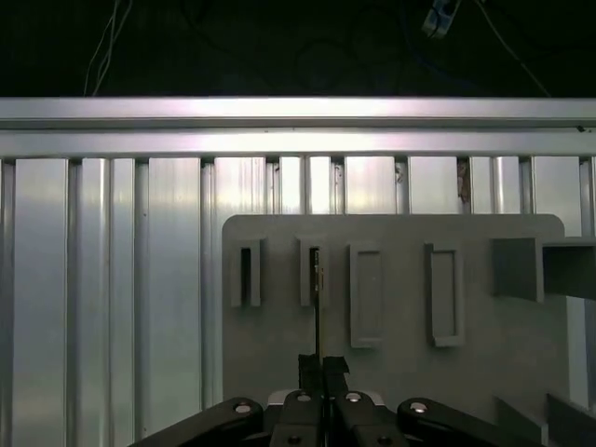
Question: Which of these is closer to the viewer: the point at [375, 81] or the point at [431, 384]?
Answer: The point at [431, 384].

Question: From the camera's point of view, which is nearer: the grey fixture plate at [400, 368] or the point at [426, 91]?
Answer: The grey fixture plate at [400, 368].

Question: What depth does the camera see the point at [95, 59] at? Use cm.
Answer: 104.8 cm.

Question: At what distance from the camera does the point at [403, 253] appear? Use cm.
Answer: 21.8 cm.

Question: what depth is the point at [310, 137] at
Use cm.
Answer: 22.9 cm.

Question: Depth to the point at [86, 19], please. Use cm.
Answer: 105.4 cm.

